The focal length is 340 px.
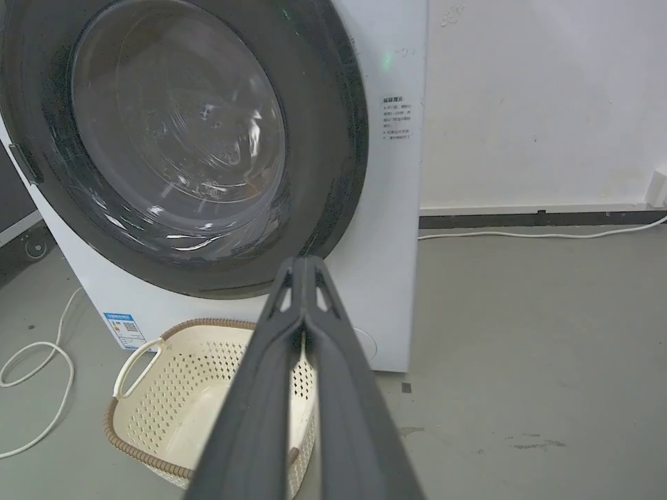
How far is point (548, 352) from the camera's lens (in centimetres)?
69.1

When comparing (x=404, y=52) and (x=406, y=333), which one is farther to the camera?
(x=406, y=333)

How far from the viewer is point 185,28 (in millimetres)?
366

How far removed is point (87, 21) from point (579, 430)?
2.948ft

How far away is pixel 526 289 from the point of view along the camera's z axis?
2.735 feet

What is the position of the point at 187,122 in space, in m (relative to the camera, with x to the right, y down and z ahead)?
(-0.199, -0.175, 0.444)

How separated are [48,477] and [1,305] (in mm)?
744

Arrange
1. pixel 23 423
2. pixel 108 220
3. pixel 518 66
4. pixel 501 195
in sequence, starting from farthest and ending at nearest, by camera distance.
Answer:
pixel 501 195 > pixel 518 66 > pixel 23 423 > pixel 108 220

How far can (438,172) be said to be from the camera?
985 mm

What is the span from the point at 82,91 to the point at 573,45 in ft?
3.220

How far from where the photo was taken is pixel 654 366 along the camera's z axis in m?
0.647

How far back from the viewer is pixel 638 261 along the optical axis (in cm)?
87.9

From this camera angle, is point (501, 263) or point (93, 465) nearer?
point (93, 465)

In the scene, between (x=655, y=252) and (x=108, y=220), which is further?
(x=655, y=252)

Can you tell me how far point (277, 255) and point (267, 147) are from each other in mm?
145

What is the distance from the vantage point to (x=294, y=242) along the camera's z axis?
17.74 inches

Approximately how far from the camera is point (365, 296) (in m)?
0.538

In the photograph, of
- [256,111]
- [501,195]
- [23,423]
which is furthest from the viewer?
[501,195]

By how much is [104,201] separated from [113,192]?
0.019m

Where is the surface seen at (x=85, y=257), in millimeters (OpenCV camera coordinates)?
(-449, 13, 568)

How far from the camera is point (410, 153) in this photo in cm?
40.4

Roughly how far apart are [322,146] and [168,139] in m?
0.242

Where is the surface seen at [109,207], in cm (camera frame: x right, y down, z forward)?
(-34.3, -6.6, 48.4)
